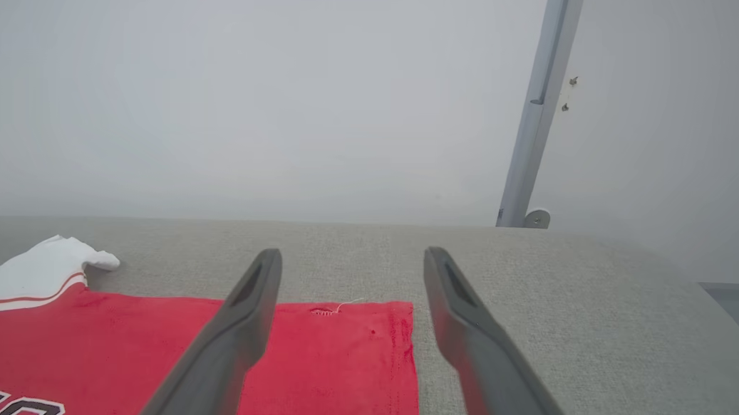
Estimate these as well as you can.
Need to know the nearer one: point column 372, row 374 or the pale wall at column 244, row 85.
point column 372, row 374
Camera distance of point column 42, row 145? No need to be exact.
54 centimeters
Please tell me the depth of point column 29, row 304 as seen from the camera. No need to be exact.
29 centimeters
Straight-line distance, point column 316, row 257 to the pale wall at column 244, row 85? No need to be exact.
30 centimeters
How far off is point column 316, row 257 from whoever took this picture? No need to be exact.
36 centimeters
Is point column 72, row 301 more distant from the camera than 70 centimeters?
nope
